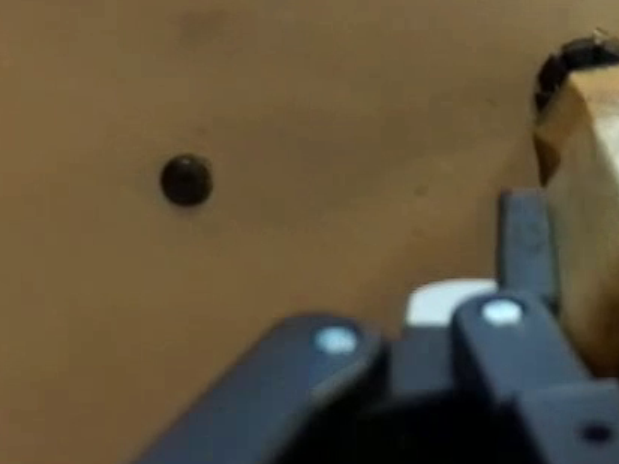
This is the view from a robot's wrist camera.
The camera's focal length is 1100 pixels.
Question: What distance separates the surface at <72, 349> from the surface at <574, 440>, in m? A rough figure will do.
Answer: About 0.24 m.

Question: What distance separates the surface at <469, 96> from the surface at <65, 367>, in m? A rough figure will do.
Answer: About 0.14 m.

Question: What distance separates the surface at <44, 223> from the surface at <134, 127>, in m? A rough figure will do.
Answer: About 0.04 m.

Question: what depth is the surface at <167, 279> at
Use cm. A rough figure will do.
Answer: About 31 cm.

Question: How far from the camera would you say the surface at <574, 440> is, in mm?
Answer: About 95 mm.

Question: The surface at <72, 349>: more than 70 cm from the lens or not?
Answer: No.

